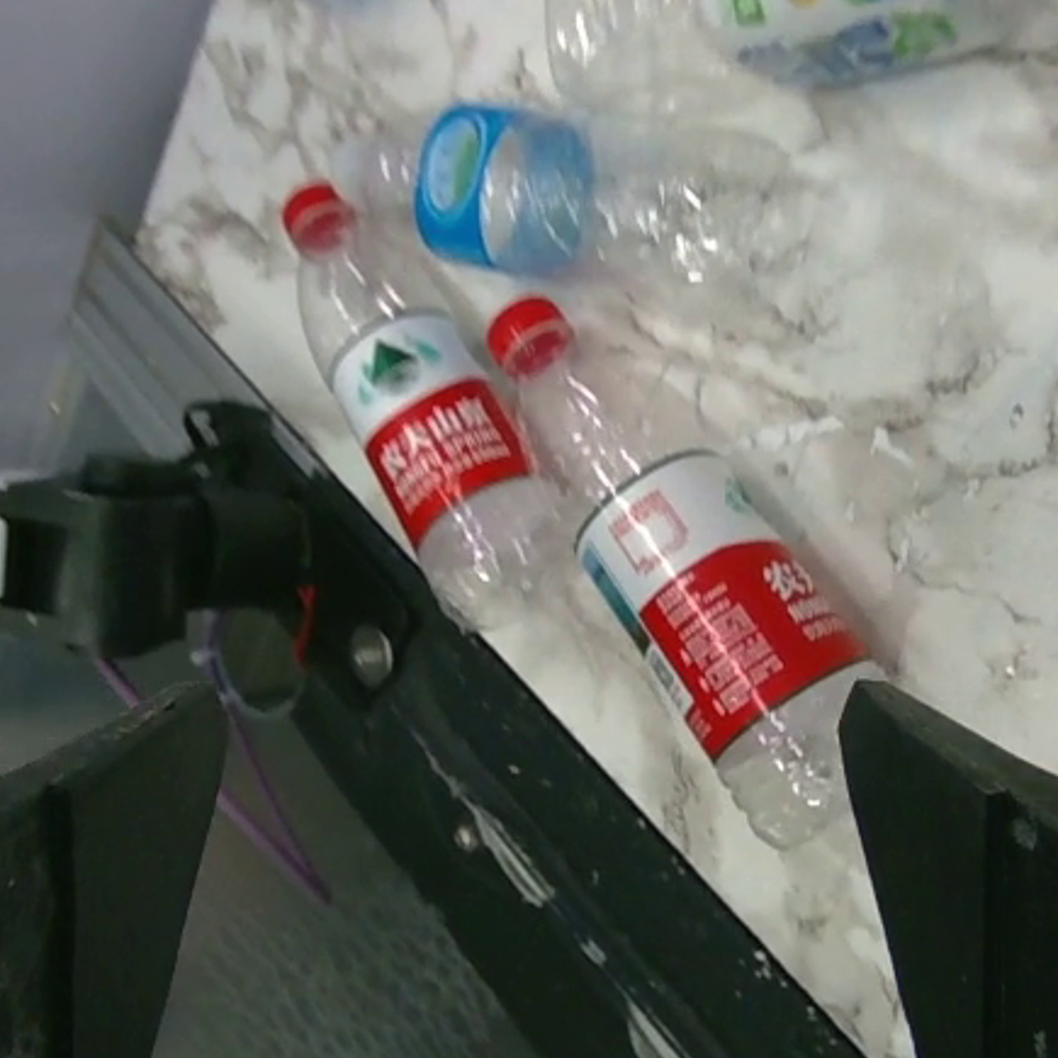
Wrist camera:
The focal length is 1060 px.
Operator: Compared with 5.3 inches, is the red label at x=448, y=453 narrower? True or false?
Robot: True
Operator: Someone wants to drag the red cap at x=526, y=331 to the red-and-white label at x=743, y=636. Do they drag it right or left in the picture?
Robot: Right
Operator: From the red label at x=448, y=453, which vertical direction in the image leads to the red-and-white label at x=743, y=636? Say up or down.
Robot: Down
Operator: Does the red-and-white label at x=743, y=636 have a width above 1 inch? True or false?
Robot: True
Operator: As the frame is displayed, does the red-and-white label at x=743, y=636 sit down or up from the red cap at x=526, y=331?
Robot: Down
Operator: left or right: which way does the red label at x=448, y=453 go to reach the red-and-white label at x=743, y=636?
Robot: Right
